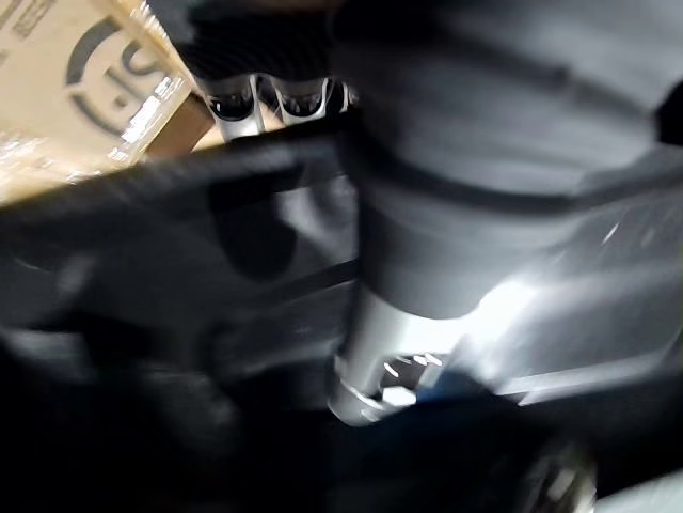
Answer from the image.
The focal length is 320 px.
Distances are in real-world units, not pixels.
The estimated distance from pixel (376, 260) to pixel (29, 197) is 96 mm.
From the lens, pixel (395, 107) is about 54 mm away.
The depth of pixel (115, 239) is 114 mm.
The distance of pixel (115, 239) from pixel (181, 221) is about 31 mm.
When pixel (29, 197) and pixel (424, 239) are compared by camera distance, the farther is pixel (29, 197).
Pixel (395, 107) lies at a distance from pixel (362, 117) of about 13 mm.
